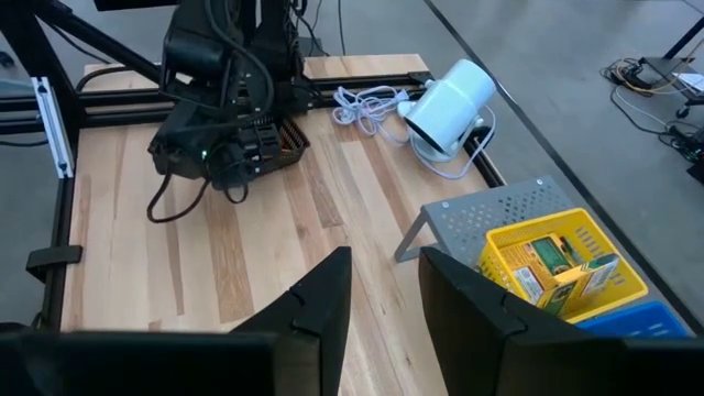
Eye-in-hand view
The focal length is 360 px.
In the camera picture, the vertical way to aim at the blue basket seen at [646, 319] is down.
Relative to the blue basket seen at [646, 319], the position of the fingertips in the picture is higher.
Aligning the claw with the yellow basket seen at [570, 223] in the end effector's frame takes 25.9 cm right and 12.7 cm down.
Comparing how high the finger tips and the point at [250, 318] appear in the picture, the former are higher.
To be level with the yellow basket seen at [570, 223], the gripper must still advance 30.6 cm.
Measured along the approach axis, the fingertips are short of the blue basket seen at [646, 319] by 20.7 cm.
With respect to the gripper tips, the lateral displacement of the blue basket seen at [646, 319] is 29.6 cm right.
